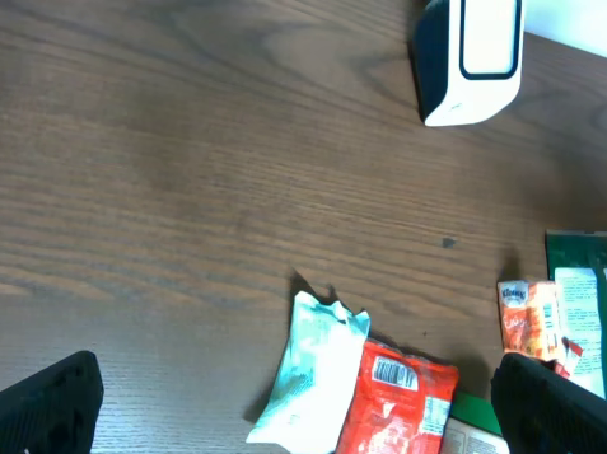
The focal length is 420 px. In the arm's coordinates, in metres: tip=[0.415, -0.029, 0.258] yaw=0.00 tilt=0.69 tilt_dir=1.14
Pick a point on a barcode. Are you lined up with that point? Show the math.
Barcode: at (393, 373)
Spot straight below the gripper: (186, 317)
Gap right in the picture ≈ 0.178 m
Gap up in the picture ≈ -0.048 m
Picture right, in the arm's axes = (cos(yaw), sin(yaw)) = (cos(0.00), sin(0.00)) = (1.000, 0.000)
Picture up, in the arm's axes = (-sin(yaw), cos(yaw)) = (0.000, 1.000)
Move = gap right × picture right + gap up × picture up = 0.178 × (1.000, 0.000) + (-0.048) × (0.000, 1.000) = (0.178, -0.048) m
New position = tip + move = (0.415, -0.029) + (0.178, -0.048) = (0.593, -0.077) m
Length of the move = √(0.178² + (-0.048)²) = 0.184 m
Lined up (within 0.02 m)? 0.184 ≥ 0.02, so no
